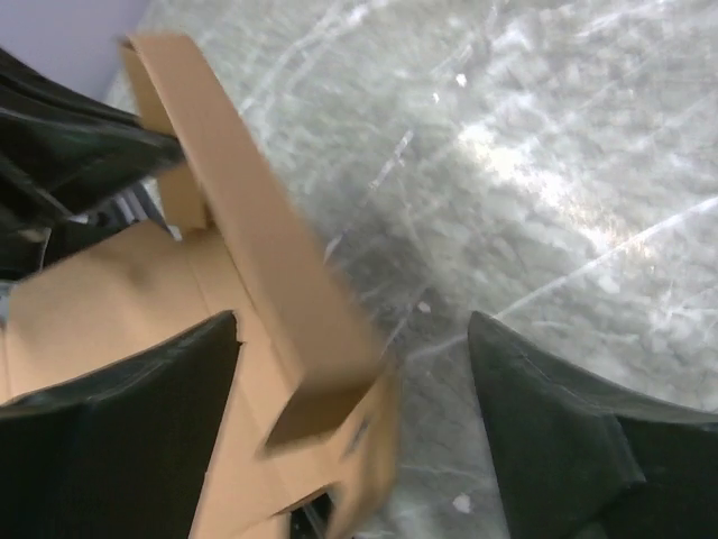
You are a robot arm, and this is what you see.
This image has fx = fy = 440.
Q1. Out of the spot at (438, 463) and the spot at (355, 122), which one is the farther away? Answer in JSON.
A1. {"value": "spot at (355, 122)"}

Q2. Is the camera more than 0.51 m away from the spot at (659, 145)? Answer in JSON.
A2. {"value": false}

Q3. Out of the spot at (619, 67) and the spot at (324, 47), which is closer in? Answer in JSON.
A3. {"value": "spot at (619, 67)"}

Q4. What's the camera's distance to the spot at (44, 297)? In meters, please. Answer in JSON.
A4. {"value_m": 0.300}

Q5. Next, the distance between the spot at (44, 297) and the spot at (324, 47). In meters, please. Answer in JSON.
A5. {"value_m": 0.278}

Q6. The spot at (338, 267) is less than 0.2 m from camera, true? Answer in JSON.
A6. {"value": false}

